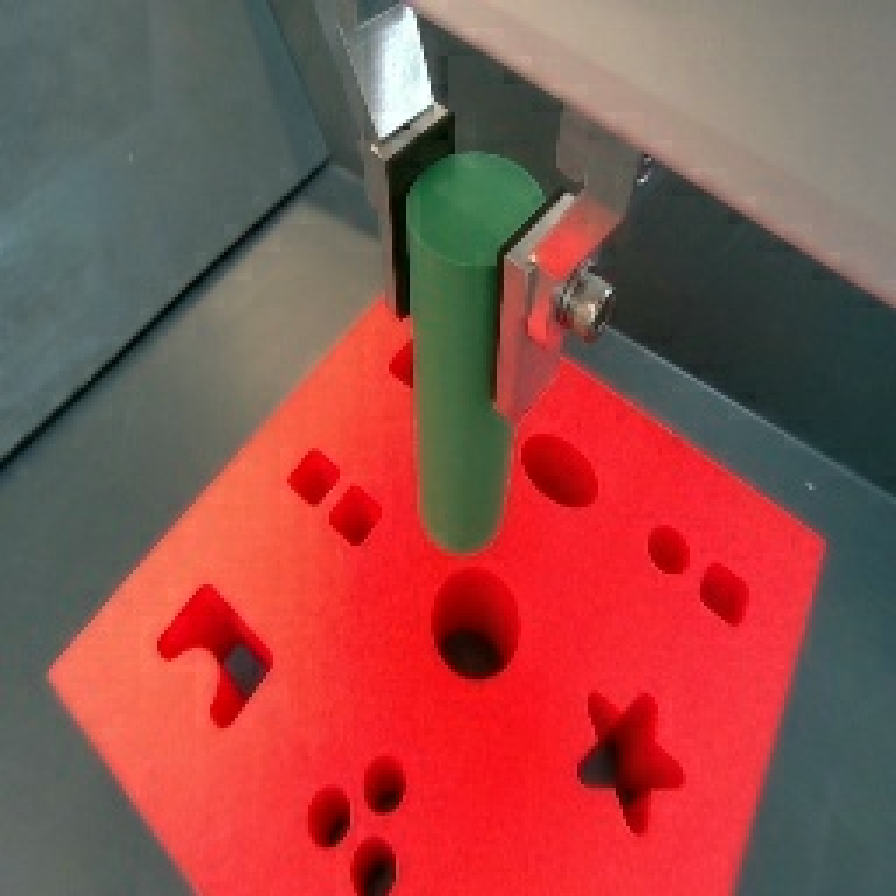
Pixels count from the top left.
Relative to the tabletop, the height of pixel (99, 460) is 0 centimeters.
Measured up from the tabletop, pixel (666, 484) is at 5 centimeters.
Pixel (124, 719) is 5 centimeters above the tabletop.
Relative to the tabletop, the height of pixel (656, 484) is 5 centimeters.
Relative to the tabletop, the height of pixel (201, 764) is 5 centimeters.
